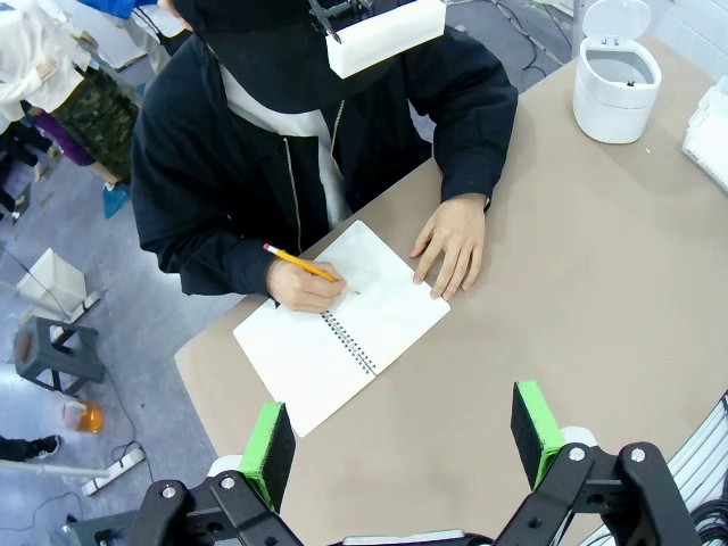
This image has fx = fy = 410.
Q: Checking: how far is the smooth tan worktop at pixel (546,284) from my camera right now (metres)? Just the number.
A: 0.536
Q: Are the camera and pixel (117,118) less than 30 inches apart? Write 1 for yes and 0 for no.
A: 0
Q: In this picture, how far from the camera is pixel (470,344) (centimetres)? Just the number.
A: 53.7
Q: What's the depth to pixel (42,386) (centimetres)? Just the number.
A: 156.5
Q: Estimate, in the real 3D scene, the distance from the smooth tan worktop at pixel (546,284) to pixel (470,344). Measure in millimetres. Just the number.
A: 137
